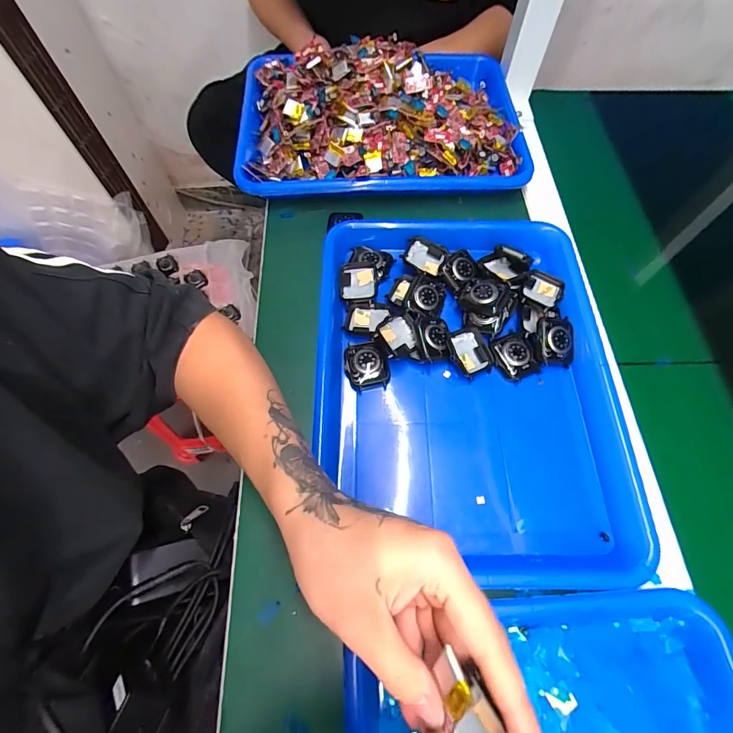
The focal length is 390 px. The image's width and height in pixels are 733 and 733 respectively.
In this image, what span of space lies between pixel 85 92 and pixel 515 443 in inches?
47.48

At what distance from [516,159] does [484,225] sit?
10.9cm

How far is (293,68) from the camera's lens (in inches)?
18.41

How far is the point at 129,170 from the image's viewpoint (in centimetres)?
107.5

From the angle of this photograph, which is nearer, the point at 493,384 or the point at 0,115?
the point at 493,384

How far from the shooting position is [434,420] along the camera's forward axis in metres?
0.342

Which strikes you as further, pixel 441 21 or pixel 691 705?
pixel 441 21

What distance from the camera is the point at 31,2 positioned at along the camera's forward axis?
74.7cm

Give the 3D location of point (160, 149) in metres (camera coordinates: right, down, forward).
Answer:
(-0.673, -0.711, 1.280)

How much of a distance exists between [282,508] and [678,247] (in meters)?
0.898

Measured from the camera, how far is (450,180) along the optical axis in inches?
16.75

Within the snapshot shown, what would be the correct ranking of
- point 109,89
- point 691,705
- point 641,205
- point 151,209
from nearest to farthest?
point 691,705
point 641,205
point 109,89
point 151,209

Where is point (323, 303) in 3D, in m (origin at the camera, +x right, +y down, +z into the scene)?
(-0.042, -0.062, 0.386)

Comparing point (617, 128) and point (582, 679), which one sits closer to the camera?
point (582, 679)

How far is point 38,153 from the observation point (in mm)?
863

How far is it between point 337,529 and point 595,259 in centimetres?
83.7

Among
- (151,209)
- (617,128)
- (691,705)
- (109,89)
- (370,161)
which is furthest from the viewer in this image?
(151,209)

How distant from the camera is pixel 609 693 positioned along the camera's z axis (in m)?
0.258

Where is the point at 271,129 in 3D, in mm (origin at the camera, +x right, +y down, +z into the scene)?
(-113, -281, 463)

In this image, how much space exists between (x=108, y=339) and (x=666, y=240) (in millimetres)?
917

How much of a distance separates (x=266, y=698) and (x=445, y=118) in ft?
1.777

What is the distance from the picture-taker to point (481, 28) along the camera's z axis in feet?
2.164

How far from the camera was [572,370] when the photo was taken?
0.357 meters
